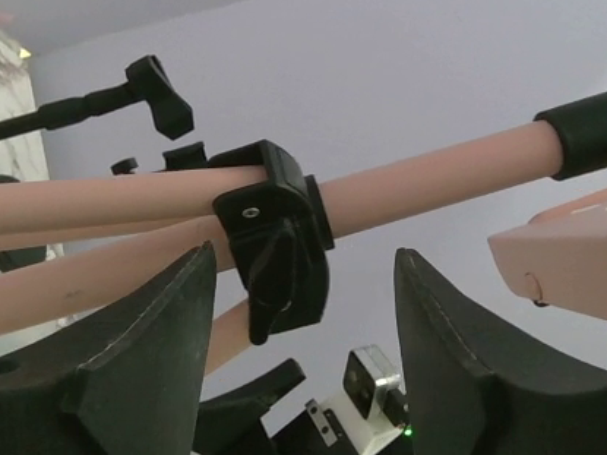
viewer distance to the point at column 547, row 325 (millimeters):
749
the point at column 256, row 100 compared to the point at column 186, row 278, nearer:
point at column 186, row 278
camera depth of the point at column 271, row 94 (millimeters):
832
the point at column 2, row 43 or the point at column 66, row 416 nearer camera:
point at column 66, row 416
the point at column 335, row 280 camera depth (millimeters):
790
